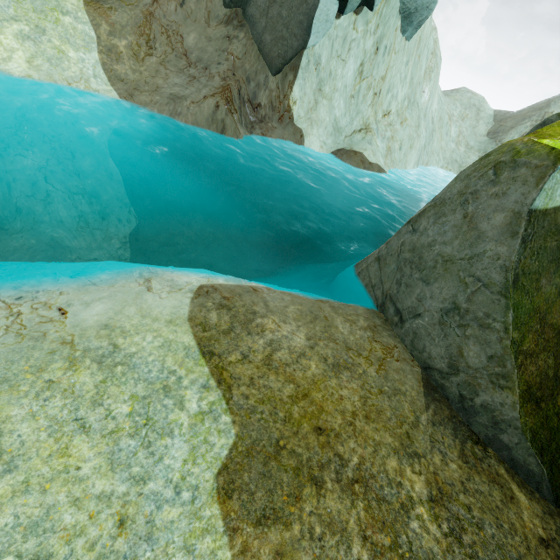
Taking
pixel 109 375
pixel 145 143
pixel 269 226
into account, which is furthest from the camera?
pixel 269 226

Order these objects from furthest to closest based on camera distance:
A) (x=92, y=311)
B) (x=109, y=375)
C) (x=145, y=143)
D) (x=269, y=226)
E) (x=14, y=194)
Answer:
(x=269, y=226), (x=145, y=143), (x=14, y=194), (x=92, y=311), (x=109, y=375)

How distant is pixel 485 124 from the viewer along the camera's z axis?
33812 mm

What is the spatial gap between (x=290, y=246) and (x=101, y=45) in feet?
46.0

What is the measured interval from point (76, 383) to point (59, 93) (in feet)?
48.4

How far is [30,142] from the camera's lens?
11625mm

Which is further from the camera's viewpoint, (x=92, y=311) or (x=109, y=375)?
(x=92, y=311)

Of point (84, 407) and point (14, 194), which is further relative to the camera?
point (14, 194)

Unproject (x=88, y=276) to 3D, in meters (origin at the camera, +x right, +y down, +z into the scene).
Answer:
(-4.14, -0.09, 6.07)

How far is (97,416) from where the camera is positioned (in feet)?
12.9

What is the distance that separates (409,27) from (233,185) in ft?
53.2

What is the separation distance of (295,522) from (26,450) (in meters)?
3.57

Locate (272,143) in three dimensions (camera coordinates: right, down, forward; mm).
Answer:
(-466, -8519, 17531)

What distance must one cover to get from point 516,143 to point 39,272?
404 inches

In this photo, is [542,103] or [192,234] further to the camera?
[542,103]

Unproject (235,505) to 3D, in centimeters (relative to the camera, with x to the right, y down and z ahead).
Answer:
(-59, 301, 374)

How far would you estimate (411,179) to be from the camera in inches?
1006

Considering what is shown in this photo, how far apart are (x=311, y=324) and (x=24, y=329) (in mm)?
5349

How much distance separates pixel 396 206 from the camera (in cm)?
2280

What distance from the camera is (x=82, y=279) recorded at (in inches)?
233

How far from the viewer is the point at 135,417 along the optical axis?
13.4 ft

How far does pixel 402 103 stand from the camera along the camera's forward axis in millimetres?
22109

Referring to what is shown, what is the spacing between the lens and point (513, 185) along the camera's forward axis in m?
5.57
